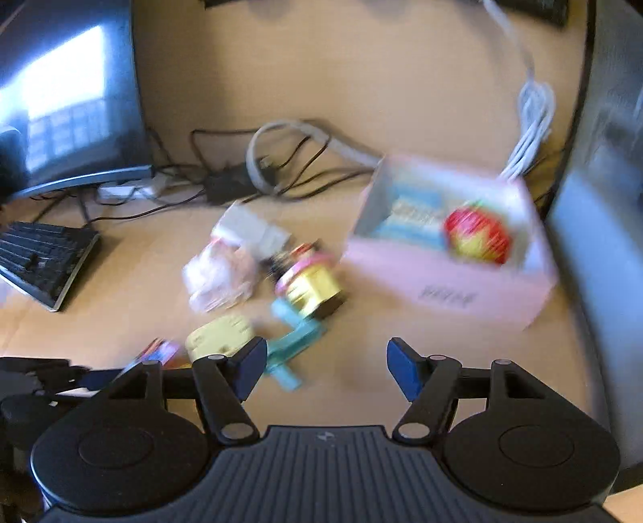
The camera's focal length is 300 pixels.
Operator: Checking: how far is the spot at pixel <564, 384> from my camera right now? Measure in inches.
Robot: approx. 8.3 inches
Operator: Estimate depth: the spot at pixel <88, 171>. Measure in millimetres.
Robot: approx. 352 millimetres
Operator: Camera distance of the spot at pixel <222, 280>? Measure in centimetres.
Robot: approx. 28.5 centimetres
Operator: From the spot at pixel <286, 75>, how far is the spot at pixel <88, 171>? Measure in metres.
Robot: approx. 0.344 metres
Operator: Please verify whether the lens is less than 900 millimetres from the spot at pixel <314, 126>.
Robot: yes
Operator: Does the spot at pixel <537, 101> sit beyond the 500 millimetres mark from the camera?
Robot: no
